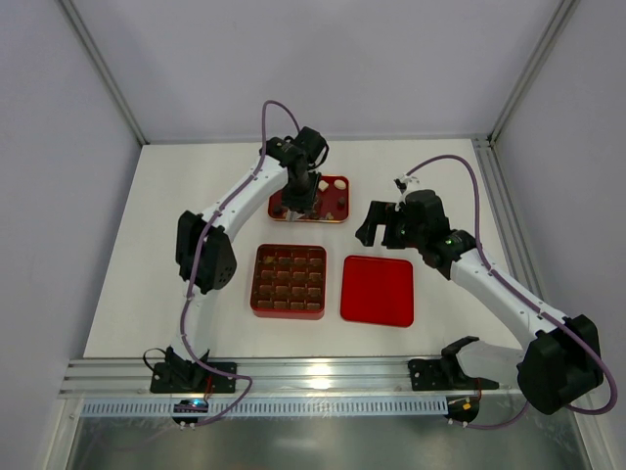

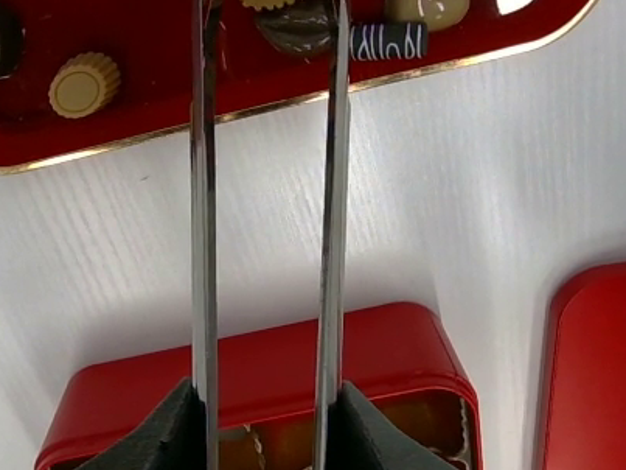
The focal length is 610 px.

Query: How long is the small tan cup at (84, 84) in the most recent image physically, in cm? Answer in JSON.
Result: {"answer_cm": 2.6}
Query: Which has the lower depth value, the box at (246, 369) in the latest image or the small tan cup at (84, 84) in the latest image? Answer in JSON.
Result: {"answer": "small tan cup"}
